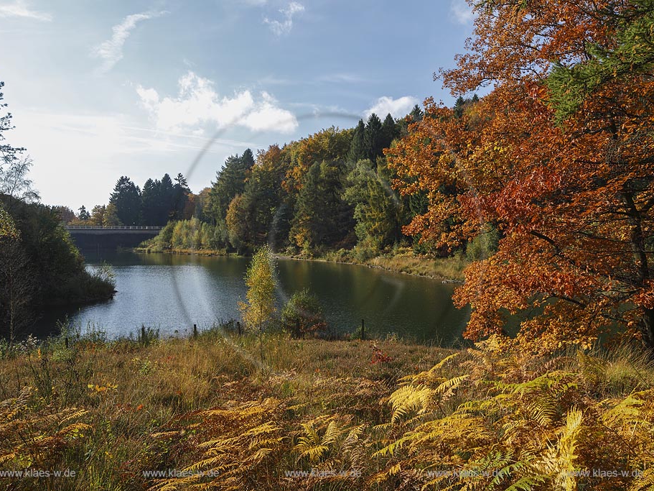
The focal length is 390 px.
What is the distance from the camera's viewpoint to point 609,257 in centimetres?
898

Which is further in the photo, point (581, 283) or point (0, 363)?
point (0, 363)

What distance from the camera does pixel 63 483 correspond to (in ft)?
11.0

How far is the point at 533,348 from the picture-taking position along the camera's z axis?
7.77 metres

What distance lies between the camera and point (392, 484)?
326 centimetres

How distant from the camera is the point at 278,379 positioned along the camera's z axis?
6.46 metres

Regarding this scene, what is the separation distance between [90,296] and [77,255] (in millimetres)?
5434

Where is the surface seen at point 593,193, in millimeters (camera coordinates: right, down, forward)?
(5616, -1105, 8227)

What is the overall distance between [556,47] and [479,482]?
1011 centimetres

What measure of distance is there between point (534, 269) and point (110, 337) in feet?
69.1

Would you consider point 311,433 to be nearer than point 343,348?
Yes

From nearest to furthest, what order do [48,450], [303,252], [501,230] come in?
1. [48,450]
2. [501,230]
3. [303,252]

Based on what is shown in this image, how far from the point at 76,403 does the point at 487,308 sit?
8.38 metres

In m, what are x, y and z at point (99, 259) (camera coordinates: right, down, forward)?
(-45.23, 2.71, 77.25)

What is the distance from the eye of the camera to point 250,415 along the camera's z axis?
14.3 feet

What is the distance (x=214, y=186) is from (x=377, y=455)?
7229 centimetres

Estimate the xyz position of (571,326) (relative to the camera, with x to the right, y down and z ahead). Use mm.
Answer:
(5403, 1775, 8609)

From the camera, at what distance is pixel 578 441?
8.92ft

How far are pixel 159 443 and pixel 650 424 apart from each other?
182 inches

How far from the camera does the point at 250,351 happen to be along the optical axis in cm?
1008

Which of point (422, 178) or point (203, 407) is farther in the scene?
point (422, 178)

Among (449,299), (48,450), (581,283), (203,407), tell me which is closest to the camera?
(48,450)

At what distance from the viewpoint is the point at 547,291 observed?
7.65m
